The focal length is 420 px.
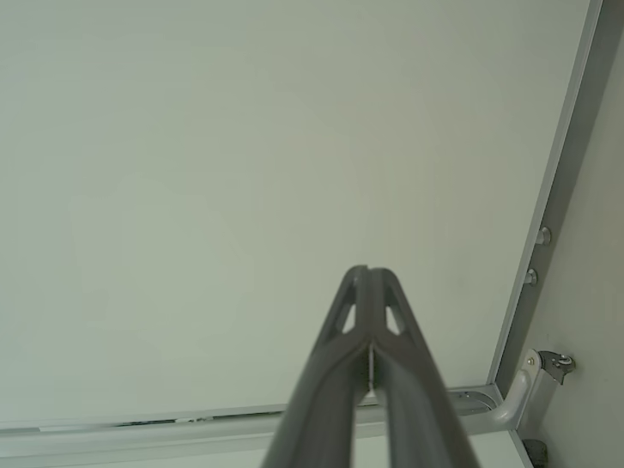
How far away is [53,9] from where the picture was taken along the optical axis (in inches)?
20.14

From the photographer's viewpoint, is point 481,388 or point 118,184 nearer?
point 118,184

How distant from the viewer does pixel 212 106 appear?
583 mm

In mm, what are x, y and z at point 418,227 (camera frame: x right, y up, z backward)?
(186, 10, -715)

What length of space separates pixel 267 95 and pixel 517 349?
0.735 meters

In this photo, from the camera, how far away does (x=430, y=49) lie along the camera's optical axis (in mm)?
580

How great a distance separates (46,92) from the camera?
553 millimetres

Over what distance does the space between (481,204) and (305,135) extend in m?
0.325

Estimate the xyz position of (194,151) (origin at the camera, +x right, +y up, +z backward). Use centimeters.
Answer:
(-16.3, 11.5, -60.9)

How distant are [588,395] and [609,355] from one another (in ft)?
0.322

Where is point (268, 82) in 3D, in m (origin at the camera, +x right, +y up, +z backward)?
(-0.057, 0.204, -0.579)

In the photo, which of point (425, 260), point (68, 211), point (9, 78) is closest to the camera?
point (9, 78)

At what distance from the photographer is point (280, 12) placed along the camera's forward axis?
53.9cm

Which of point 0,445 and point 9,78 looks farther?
point 0,445

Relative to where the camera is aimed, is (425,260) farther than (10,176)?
Yes

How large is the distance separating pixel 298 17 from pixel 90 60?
26.2 cm

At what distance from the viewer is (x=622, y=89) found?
57.0 centimetres

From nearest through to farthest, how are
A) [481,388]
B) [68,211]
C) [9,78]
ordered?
[9,78] < [68,211] < [481,388]

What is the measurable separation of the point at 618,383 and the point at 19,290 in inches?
36.99

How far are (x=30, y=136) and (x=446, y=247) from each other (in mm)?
648

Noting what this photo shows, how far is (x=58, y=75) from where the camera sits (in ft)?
1.787

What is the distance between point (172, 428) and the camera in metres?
0.826

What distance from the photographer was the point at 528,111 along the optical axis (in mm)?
618
